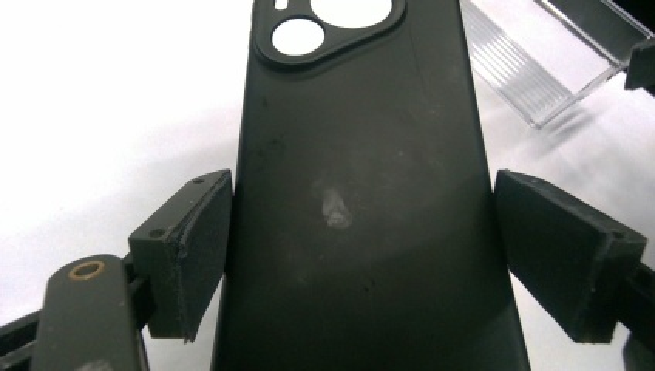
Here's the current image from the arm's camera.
<question>How far does the camera sit from pixel column 640, row 164?</question>
<answer>~30.9 cm.</answer>
<question>Depth to pixel column 388, row 16, please.</question>
<answer>~11.9 cm.</answer>
<question>Depth of pixel column 323, row 218 from the viewer?</question>
<answer>~9.3 cm.</answer>
